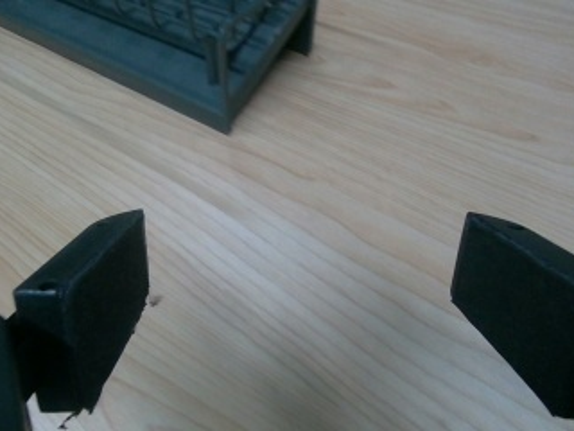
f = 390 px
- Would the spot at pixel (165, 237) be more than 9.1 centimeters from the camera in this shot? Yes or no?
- Yes.
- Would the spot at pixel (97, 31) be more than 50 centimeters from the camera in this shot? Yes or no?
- No.
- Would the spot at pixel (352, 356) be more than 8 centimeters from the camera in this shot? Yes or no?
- Yes.
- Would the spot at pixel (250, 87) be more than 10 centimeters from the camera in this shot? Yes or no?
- Yes.
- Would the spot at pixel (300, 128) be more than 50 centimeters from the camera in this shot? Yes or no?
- No.
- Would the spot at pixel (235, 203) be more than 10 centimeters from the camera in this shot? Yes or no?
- Yes.
